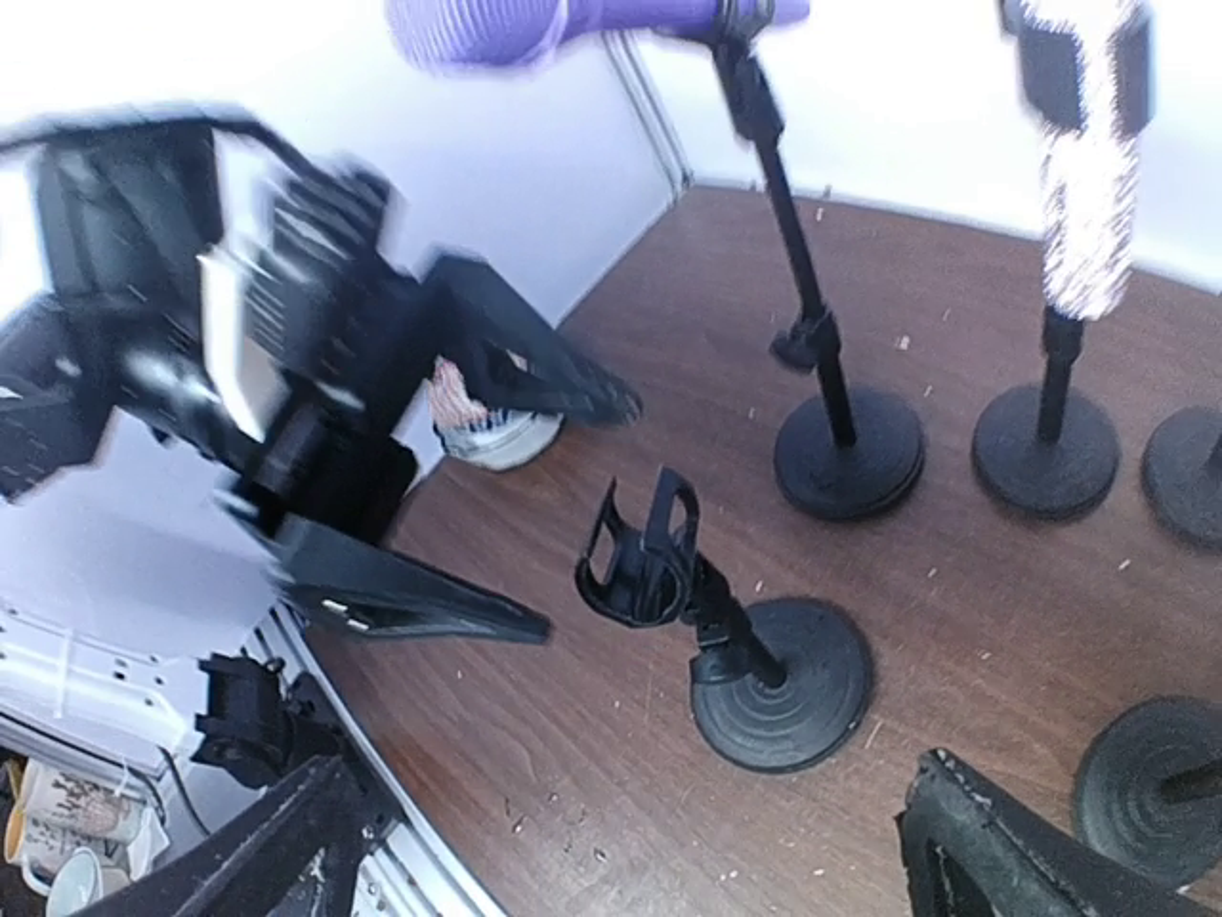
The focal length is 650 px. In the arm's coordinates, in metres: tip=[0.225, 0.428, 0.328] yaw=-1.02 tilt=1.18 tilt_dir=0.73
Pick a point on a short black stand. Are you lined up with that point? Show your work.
Short black stand: at (1045, 444)
Going straight down, the gripper lands at: (843, 874)
Offset right in the image ≈ 0.190 m
Offset up in the image ≈ 0.232 m
Image right, in the arm's axes = (cos(yaw), sin(yaw)) = (cos(-1.02), sin(-1.02)) = (0.523, -0.852)
Image up, in the arm's axes = (-sin(yaw), cos(yaw)) = (0.852, 0.523)
Move = offset right × image right + offset up × image up = 0.190 × (0.523, -0.852) + 0.232 × (0.852, 0.523) = (0.297, -0.041) m
New position = tip + move = (0.225, 0.428) + (0.297, -0.041) = (0.522, 0.387) m
Distance to move = √(0.297² + (-0.041)²) = 0.300 m
Lined up (within 0.02 m)? 0.300 ≥ 0.02, so no
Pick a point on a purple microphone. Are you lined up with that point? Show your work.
Purple microphone: at (440, 33)
Going straight down, the gripper lands at: (843, 874)
Offset right in the image ≈ -0.010 m
Offset up in the image ≈ 0.141 m
Image right, in the arm's axes = (cos(yaw), sin(yaw)) = (cos(-1.02), sin(-1.02)) = (0.523, -0.852)
Image up, in the arm's axes = (-sin(yaw), cos(yaw)) = (0.852, 0.523)
Move = offset right × image right + offset up × image up = -0.010 × (0.523, -0.852) + 0.141 × (0.852, 0.523) = (0.115, 0.082) m
New position = tip + move = (0.225, 0.428) + (0.115, 0.082) = (0.340, 0.510) m
Distance to move = √(0.115² + 0.082²) = 0.141 m
Lined up (within 0.02 m)? 0.141 ≥ 0.02, so no
